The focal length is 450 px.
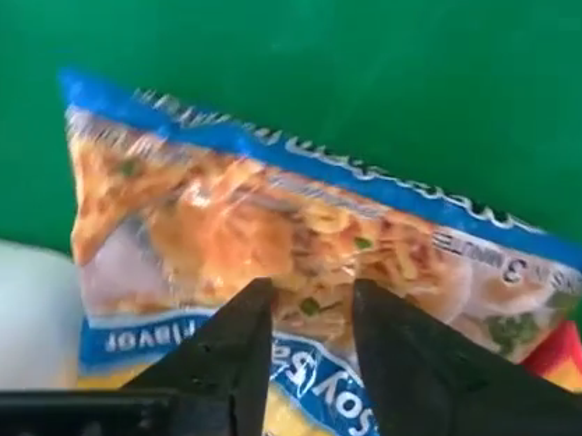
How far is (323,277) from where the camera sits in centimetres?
10.8

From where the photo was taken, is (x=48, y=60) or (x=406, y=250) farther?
(x=48, y=60)

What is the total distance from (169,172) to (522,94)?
0.289 ft

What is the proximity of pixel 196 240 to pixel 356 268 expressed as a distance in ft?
0.134

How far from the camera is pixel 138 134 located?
10.7 centimetres

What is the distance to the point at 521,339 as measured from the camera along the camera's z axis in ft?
0.348

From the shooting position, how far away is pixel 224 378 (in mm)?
60

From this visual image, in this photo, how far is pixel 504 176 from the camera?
12.1 centimetres

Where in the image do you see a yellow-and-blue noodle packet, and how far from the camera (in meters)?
[282, 229], 0.107 meters

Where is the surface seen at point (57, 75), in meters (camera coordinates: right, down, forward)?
(-0.070, -0.043, 0.132)

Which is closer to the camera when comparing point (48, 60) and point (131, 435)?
point (131, 435)

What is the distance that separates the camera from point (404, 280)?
10.4 centimetres

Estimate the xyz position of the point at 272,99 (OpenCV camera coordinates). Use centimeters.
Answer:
(-0.5, -3.2, 12.3)

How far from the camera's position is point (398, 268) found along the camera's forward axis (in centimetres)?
10.3

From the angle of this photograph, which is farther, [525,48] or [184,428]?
[525,48]

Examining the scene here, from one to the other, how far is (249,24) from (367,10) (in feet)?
0.099

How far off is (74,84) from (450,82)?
9.1 cm

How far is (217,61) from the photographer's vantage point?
122 millimetres
